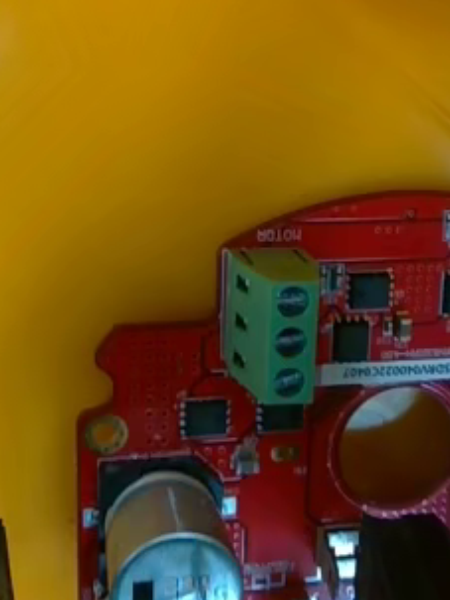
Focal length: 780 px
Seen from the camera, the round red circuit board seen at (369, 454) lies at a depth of 12.0 centimetres.
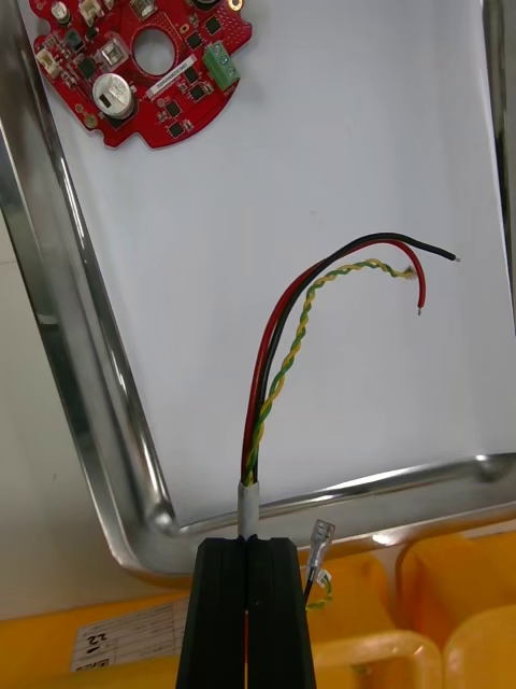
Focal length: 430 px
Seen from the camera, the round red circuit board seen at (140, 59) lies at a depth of 19.1 centimetres.
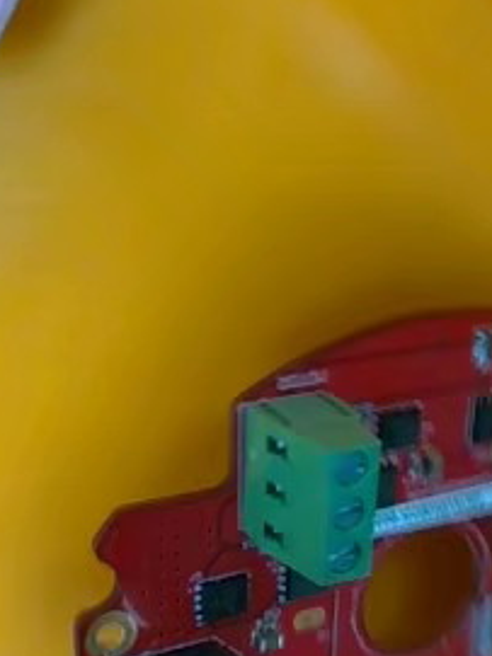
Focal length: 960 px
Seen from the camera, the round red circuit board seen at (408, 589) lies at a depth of 13.3 centimetres.
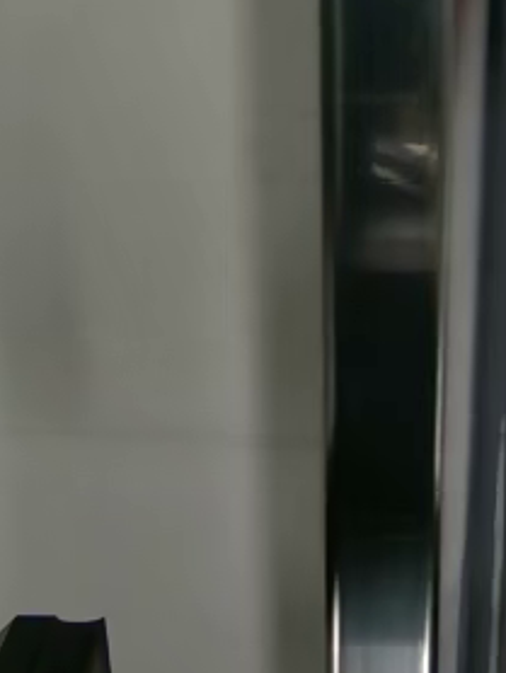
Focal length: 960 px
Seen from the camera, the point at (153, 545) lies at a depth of 13.7 centimetres.
